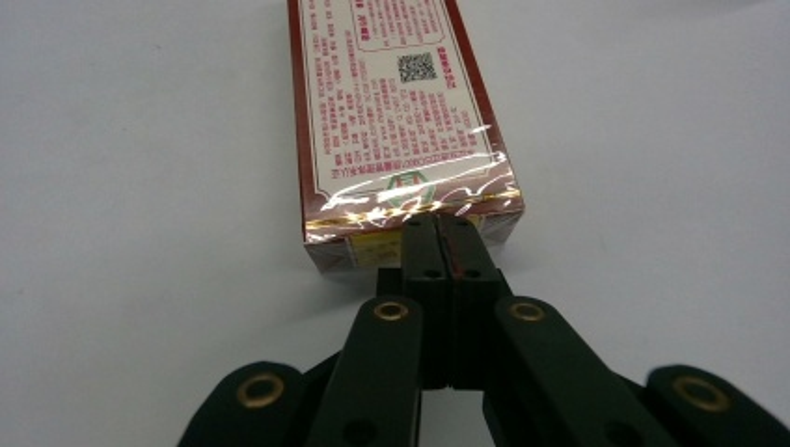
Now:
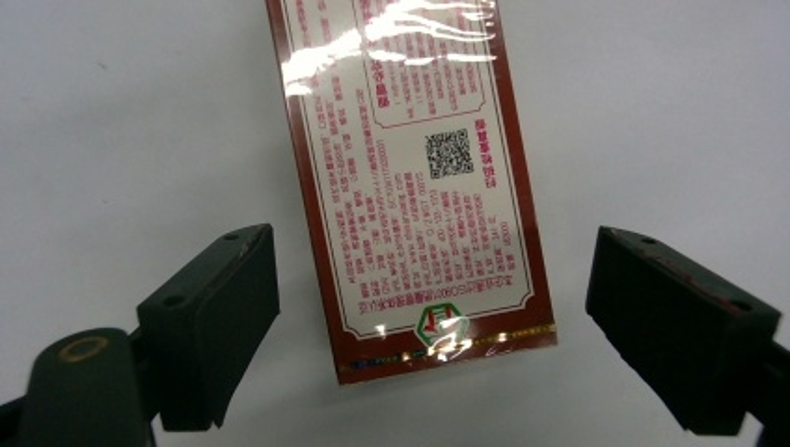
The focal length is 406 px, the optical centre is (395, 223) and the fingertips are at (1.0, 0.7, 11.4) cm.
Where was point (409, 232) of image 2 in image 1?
[381, 117]
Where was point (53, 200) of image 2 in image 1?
[82, 128]
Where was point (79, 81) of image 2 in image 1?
[137, 54]
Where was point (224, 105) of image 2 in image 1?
[243, 73]
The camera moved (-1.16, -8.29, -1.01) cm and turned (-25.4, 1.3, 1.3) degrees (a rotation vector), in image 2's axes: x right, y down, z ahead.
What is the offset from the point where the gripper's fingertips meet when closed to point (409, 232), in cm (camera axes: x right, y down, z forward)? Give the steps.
In image 1: (381, 117)
Lens distortion: small
Without the rotation = (381, 117) rotated by (25.4, -1.3, -1.3) degrees = (361, -118)
Disparity in y = -118 - 232 = -350 px
Pixels from centre = -118 - 223 = -341 px
Depth = (focal length × move down - pixels from centre × move ahead) / disparity = (406 × (-8.29) - (-341) × (-1.01)) / (-350) = (-3365.74 - 344.41) / (-350) = -3710.15 / (-350) = 10.6 cm
Right of the camera = (x - centre x) × depth / focal length = (409 - 395) × 10.6 / 406 = 0.4 cm
Down from the camera = (y - centre y) × depth / focal length = (232 - 223) × 10.6 / 406 = 0.2 cm
From the fingertips = (right, down, depth) - fingertips = (0.4, 0.2, 10.6) - (1.0, 0.7, 11.4) = (-0.6, -0.5, -0.8) cm
Between the fingers? yes
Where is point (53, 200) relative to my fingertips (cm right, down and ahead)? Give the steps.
In image 1: (82, 128)
Lens distortion: small
Without the rotation = (82, 128) rotated by (25.4, -1.3, -1.3) degrees = (-17, -95)
Disparity in y = -95 - 200 = -295 px
Pixels from centre = -95 - 223 = -318 px
Depth = (focal length × move down - pixels from centre × move ahead) / disparity = (406 × (-8.29) - (-318) × (-1.01)) / (-295) = (-3365.74 - 321.18) / (-295) = -3686.92 / (-295) = 12.5 cm
Right of the camera ≈ -10.7 cm
Down from the camera ≈ -0.7 cm
From the fingertips = (right, down, depth) - fingertips = (-10.7, -0.7, 12.5) - (1.0, 0.7, 11.4) = (-11.7, -1.4, 1.1) cm
Between the fingers? no
